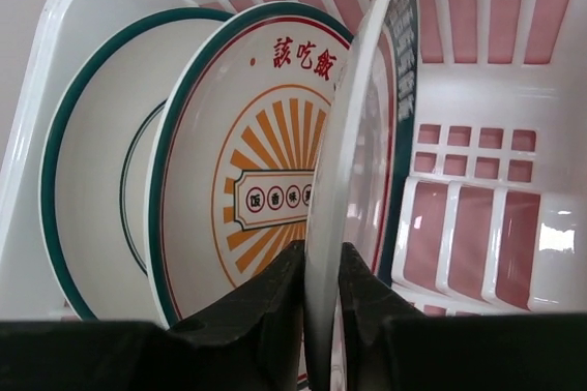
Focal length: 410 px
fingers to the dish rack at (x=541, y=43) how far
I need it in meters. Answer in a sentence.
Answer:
The distance from the fingertips to the dish rack is 0.170 m.
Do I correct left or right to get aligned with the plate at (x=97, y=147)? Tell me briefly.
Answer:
Measured against the claw, the plate at (x=97, y=147) lies left.
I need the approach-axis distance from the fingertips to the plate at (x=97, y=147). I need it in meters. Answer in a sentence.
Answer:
Counting only the direction the gripper points, the plate at (x=97, y=147) is ahead of the jaw tips by 0.037 m.
